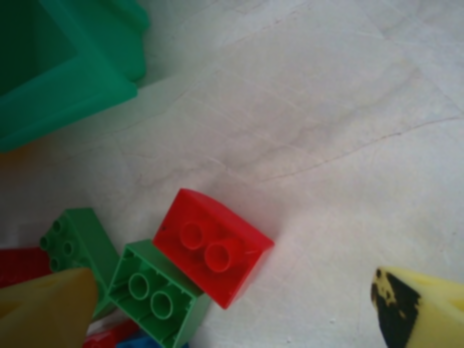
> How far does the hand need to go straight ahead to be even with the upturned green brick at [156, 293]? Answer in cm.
Around 3.0 centimetres.
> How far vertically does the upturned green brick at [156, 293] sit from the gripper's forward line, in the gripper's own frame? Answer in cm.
Down 4.0 centimetres.
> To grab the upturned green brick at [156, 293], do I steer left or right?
Left.
